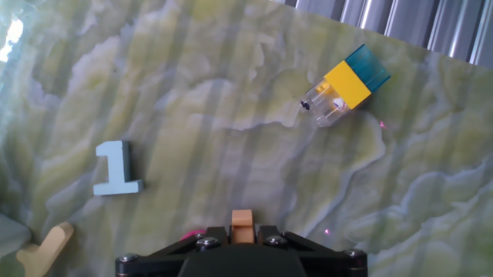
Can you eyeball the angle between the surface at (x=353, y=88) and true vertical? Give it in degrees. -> 86
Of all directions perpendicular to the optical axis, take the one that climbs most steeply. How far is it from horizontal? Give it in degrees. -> 3
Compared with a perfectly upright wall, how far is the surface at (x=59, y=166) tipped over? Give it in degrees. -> 90
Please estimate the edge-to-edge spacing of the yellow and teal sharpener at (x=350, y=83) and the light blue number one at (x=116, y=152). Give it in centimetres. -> 13
